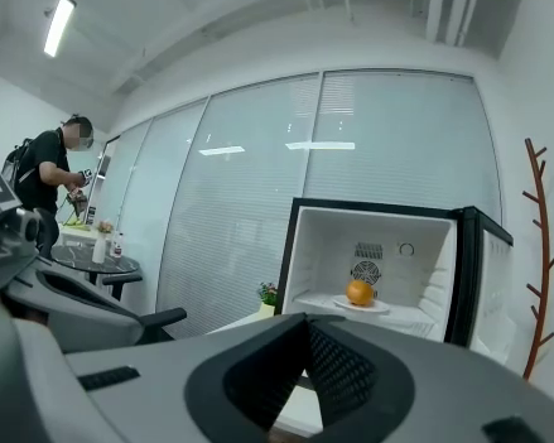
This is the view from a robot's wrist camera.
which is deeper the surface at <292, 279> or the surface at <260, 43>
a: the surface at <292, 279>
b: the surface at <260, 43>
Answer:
b
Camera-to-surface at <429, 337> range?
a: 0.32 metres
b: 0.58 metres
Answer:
a
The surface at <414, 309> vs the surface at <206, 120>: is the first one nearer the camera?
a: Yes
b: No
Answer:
a
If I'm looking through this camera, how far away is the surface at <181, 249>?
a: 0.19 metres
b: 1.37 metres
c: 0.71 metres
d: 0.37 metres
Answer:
b
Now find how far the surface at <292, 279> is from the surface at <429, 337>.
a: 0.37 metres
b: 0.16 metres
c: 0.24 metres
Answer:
a
